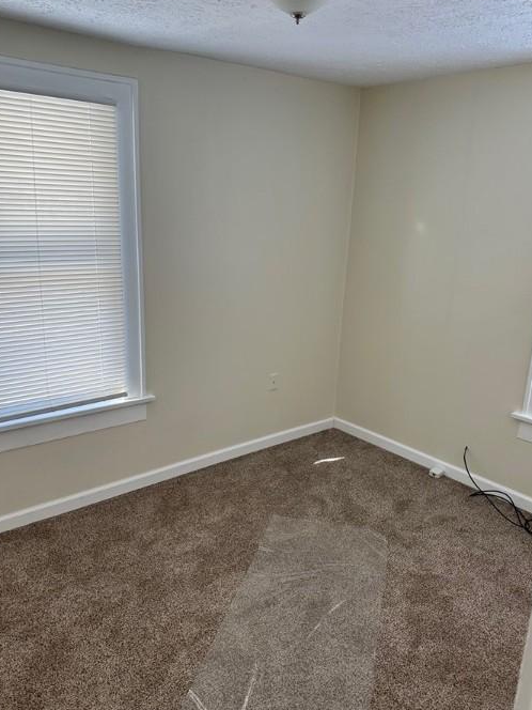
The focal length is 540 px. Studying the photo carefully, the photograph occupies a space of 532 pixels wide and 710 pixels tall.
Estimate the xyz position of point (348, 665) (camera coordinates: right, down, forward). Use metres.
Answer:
(0.30, 1.11, 1.88)

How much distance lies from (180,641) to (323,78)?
3020mm

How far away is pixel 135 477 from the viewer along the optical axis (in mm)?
3033

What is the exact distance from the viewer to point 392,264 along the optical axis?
3465 mm

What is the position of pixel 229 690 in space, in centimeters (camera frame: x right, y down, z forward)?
(-12, 112, 176)

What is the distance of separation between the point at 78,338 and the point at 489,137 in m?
2.37

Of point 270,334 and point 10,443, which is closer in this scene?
point 10,443

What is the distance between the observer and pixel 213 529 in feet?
8.76

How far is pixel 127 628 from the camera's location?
2016mm

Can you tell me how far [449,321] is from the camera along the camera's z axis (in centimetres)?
320

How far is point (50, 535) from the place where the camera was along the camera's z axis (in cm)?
258

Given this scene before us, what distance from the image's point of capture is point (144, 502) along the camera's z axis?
2.91 metres

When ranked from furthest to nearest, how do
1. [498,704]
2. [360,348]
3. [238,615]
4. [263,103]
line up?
1. [360,348]
2. [263,103]
3. [238,615]
4. [498,704]

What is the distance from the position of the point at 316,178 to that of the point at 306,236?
364mm

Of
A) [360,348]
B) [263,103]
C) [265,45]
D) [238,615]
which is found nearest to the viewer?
[238,615]

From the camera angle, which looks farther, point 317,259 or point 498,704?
point 317,259

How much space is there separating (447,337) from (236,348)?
1.27 m

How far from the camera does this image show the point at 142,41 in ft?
8.16

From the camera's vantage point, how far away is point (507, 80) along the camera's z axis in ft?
9.08

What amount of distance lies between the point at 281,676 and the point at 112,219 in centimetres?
213

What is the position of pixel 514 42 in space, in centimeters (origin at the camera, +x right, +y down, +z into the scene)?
(104, -131, 232)

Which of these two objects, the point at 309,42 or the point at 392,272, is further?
the point at 392,272

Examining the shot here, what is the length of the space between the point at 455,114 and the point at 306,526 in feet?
7.76
